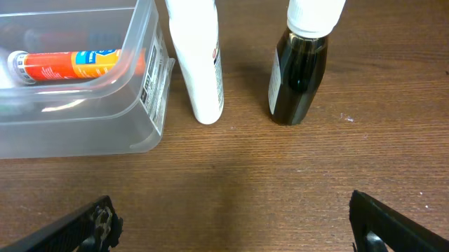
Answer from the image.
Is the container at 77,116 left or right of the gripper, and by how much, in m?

Maybe 0.092 metres left.

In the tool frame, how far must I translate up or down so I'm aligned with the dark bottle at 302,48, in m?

In gripper coordinates, the vertical correction needed to align with the dark bottle at 302,48 is 0.056 metres up.

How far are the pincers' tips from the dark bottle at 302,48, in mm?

Around 110 millimetres to the dark bottle at 302,48.

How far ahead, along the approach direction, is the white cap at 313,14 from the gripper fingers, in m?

0.069 metres from the fingertips.

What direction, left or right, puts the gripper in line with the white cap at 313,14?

Confirmed: right.

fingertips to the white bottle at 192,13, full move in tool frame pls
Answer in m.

You'd move 0.017 metres left, 0.075 metres up and 0.069 metres forward.

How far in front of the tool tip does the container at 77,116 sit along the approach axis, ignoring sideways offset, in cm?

Estimated 6.0 centimetres.

